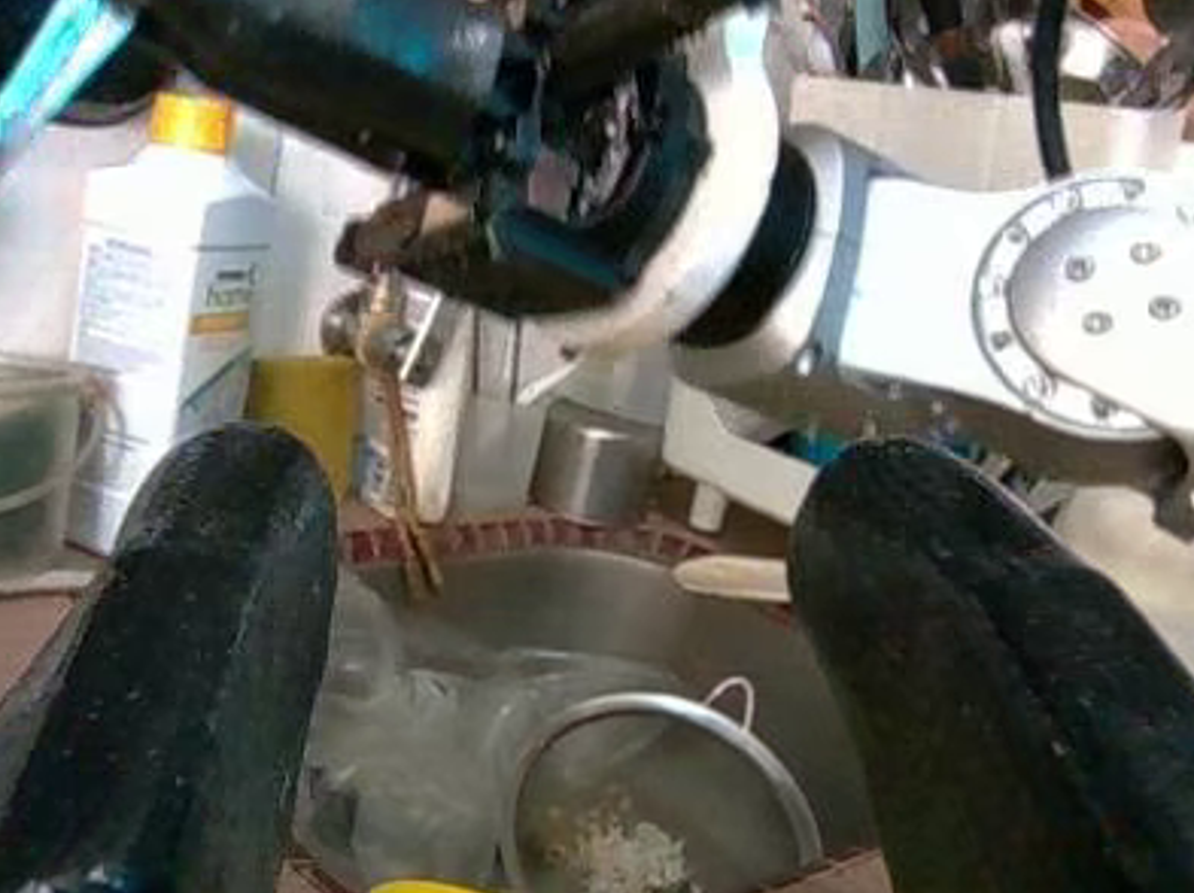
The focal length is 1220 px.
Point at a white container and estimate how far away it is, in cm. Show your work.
Position in the image: (174, 220)
Edges: (74, 316), (249, 332)
Apparent span = √((249 - 74)² + (332 - 316)²) = 176 px
Physical span ≈ 8.5 cm
Distance = focal length · physical span / apparent span = 1220 · 8.5 / 176 = 58.9 cm
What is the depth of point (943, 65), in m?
0.69
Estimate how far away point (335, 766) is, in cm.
62.7
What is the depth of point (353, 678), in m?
0.65
